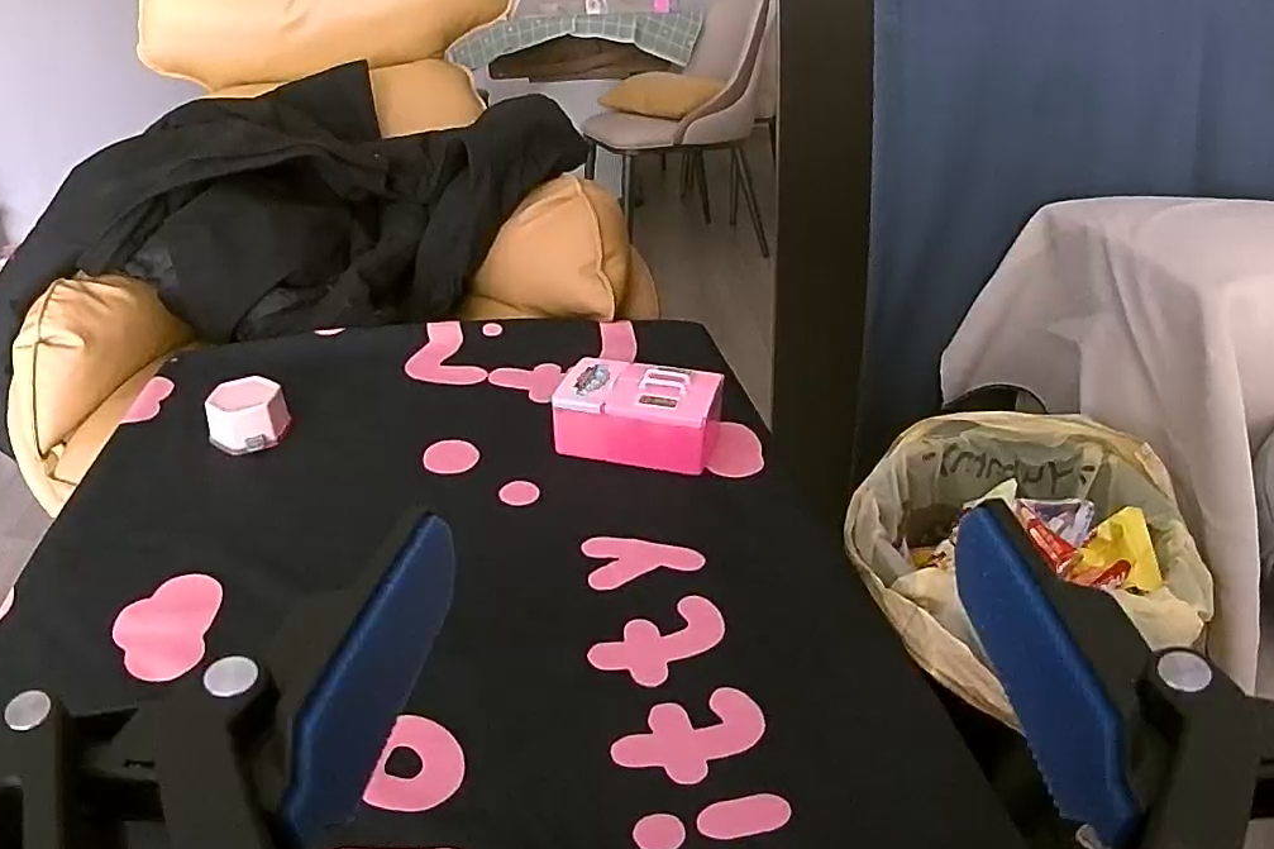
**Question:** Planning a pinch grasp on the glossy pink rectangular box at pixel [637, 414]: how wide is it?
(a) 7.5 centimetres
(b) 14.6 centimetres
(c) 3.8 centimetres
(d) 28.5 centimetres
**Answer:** (a)

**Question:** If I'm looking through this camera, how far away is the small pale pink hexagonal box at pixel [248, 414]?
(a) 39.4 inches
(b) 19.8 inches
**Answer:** (b)

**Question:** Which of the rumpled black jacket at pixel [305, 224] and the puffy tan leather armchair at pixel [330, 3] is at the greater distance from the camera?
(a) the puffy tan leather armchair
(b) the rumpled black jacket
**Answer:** (a)

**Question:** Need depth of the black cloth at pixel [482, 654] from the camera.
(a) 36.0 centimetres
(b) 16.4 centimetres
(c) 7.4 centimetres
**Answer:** (a)

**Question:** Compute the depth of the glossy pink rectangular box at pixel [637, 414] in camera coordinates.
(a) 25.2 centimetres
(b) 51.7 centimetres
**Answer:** (b)

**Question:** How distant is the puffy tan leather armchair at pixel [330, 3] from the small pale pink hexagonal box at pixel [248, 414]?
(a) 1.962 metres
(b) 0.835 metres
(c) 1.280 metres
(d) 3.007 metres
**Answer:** (b)

